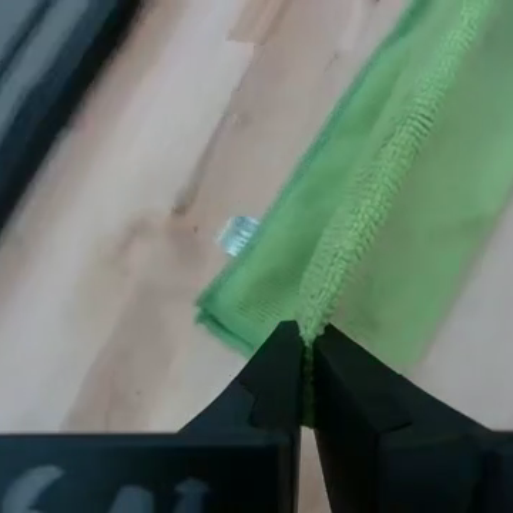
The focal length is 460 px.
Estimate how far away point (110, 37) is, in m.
0.28
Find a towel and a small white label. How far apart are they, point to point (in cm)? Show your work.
Towel: pixel (441, 157), depth ≈ 21.2 cm
Small white label: pixel (241, 234), depth ≈ 22.4 cm
Offset across the image ≈ 9.9 cm
Depth offset = 22.4 - 21.2 = 1.2 cm
Distance = √(offset across the image² + depth offset²) = √(9.9² + 1.2²) = 10.0 cm
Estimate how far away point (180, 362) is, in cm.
21.2
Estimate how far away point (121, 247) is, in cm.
24.1
